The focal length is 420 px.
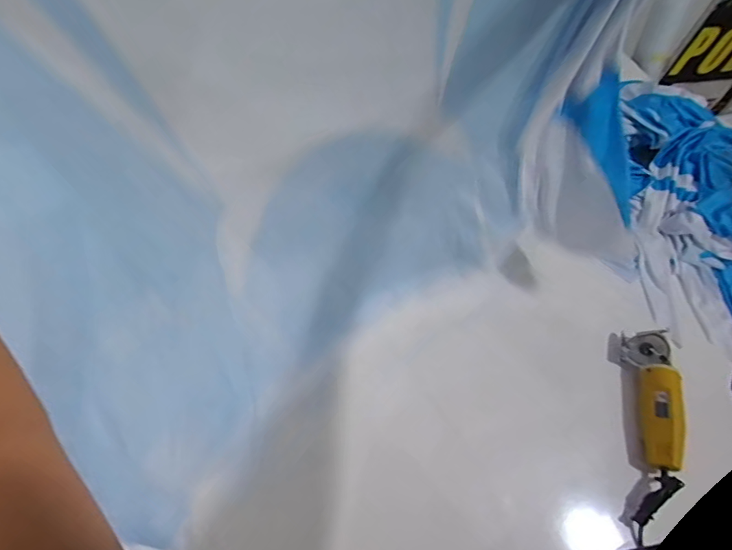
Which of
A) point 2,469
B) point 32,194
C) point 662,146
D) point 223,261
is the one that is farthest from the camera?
point 662,146

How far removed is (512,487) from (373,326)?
34.2cm

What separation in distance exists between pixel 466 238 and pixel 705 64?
2.19m

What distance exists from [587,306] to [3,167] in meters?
0.96

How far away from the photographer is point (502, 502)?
66.0 centimetres

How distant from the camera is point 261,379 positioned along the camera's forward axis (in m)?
0.63

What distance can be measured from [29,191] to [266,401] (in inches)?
15.63

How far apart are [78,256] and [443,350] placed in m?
0.58

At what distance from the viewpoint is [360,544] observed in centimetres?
59.6

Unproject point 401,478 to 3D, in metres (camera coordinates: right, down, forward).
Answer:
(0.055, 0.316, 0.647)

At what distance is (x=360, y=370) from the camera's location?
69.1cm

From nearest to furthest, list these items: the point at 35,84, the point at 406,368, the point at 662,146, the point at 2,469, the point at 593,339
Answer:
the point at 2,469
the point at 35,84
the point at 406,368
the point at 593,339
the point at 662,146

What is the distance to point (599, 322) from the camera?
0.85 m

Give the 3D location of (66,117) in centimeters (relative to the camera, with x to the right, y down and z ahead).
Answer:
(-31.9, -16.8, 44.5)

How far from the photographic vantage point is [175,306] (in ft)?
1.94

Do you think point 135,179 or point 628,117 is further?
point 628,117

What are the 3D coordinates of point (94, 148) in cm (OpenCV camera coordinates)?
(-31.0, -14.4, 47.6)

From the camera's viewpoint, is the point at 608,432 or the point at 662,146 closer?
the point at 608,432

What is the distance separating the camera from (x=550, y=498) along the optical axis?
0.68 meters

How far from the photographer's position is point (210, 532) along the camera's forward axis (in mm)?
574

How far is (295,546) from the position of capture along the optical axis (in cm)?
58.5

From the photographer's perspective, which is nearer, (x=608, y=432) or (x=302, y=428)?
(x=302, y=428)

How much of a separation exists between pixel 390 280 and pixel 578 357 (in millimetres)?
397
